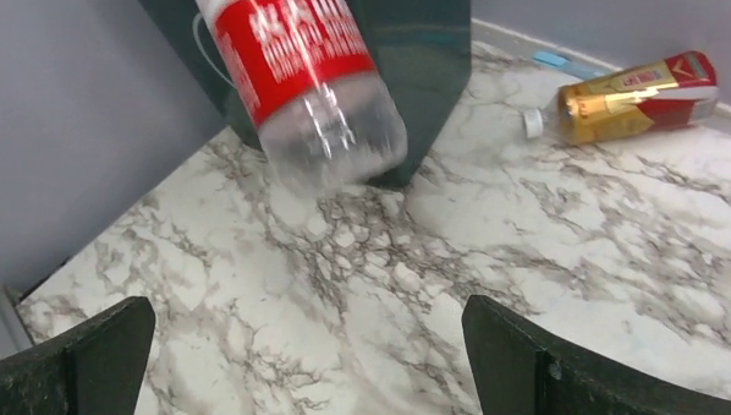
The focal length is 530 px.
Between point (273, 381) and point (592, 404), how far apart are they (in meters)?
0.495

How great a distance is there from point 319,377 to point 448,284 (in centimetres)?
16.3

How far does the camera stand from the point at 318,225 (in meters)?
0.638

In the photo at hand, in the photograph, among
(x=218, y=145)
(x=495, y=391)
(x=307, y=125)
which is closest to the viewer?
(x=495, y=391)

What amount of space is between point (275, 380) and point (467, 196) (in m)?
0.293

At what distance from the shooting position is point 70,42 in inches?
24.30

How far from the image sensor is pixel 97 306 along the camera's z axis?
2.111 feet

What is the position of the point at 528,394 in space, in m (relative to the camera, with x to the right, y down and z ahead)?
(0.031, 0.036, 0.102)

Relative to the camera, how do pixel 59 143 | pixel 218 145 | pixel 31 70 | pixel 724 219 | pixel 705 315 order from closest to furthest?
1. pixel 705 315
2. pixel 724 219
3. pixel 31 70
4. pixel 59 143
5. pixel 218 145

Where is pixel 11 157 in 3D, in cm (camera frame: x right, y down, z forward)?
(-44.0, -6.3, 62.9)

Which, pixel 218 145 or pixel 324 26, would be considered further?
pixel 218 145

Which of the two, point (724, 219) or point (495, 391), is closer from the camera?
point (495, 391)

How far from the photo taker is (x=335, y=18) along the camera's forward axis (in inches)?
9.20

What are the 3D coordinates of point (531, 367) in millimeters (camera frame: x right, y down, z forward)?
(31, 30, 101)

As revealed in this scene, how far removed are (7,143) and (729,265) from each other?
2.590 feet

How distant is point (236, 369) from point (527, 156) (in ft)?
1.329

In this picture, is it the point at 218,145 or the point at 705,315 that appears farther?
the point at 218,145

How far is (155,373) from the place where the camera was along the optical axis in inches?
22.35

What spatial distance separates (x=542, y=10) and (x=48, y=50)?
607 millimetres

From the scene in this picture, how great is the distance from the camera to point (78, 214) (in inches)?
28.71

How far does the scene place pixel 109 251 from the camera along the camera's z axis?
0.694 metres

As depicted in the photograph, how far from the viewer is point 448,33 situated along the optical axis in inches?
23.09

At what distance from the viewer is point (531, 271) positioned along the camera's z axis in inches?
21.35
